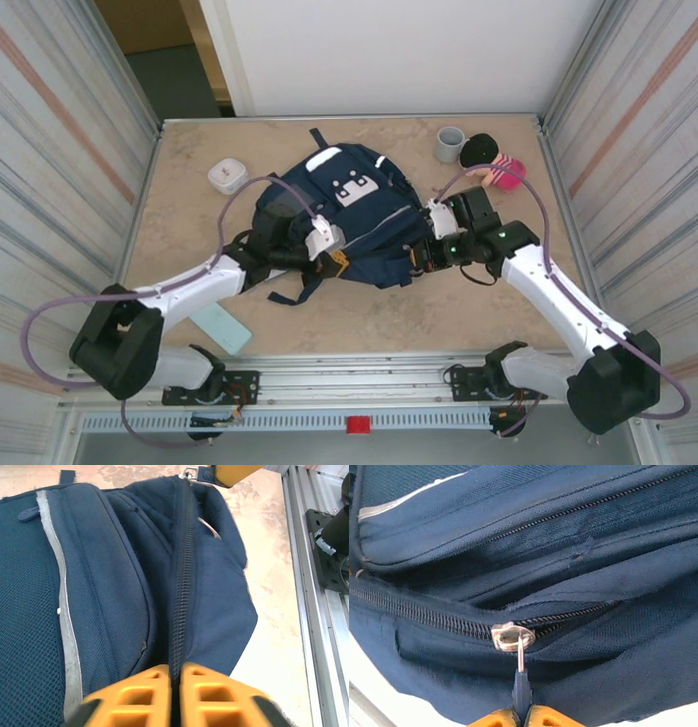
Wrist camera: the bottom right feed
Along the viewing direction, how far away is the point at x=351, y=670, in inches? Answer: 14.2 in
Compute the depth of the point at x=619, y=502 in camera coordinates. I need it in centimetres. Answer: 12.9 cm
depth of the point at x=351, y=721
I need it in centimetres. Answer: 35.2 cm
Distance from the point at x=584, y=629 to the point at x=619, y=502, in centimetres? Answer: 5.6 cm
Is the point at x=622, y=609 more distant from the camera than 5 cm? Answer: yes
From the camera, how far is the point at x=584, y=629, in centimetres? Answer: 12.5 cm
